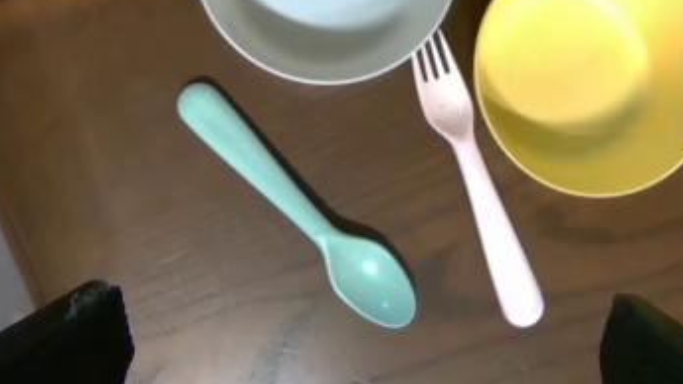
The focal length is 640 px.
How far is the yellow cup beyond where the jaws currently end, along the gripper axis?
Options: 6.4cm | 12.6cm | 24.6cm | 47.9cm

24.6cm

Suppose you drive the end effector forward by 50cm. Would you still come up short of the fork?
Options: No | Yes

No

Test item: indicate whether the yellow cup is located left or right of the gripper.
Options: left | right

right

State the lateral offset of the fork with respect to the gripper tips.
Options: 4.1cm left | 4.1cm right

4.1cm right

